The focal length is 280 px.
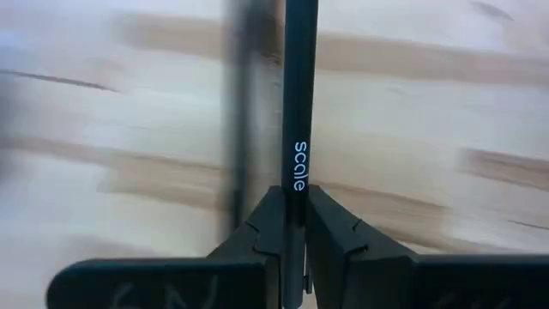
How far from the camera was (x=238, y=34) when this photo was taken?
0.479ft

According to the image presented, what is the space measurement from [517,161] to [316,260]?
11.1 centimetres

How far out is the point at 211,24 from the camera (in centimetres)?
14.8

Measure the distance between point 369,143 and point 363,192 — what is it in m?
0.03

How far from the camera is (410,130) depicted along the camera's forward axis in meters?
0.13

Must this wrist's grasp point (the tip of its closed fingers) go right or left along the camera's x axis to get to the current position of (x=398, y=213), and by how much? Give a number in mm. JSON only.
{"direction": "right", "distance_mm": 51}

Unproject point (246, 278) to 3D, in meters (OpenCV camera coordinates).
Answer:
(-0.003, 0.015, 0.034)

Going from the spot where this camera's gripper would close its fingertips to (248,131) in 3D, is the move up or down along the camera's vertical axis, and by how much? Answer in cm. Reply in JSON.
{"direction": "up", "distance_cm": 3.1}

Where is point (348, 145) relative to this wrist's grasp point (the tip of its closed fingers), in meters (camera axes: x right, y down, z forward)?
(0.027, -0.023, 0.031)

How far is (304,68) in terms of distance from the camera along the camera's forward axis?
0.276 feet

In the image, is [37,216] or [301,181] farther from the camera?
[37,216]

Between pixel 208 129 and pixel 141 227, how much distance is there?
0.236 feet

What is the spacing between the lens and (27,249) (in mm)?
182

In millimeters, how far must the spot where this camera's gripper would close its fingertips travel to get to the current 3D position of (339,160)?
42

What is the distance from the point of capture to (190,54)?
0.15m

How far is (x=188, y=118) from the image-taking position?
0.507 ft

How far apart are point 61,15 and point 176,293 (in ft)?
0.65

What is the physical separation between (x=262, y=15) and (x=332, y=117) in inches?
2.50

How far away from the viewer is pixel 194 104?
153mm

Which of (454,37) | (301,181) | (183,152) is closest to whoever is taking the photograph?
(301,181)

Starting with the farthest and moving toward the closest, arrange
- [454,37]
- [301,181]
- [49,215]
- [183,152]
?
[49,215], [183,152], [454,37], [301,181]

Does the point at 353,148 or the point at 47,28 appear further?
the point at 47,28

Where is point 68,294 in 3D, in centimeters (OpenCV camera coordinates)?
(-2.5, 1.7, 3.4)

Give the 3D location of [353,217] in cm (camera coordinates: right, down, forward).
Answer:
(2.3, 1.8, 7.9)

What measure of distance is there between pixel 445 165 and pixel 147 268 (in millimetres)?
139

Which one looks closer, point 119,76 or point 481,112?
point 481,112

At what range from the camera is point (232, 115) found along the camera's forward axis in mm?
150
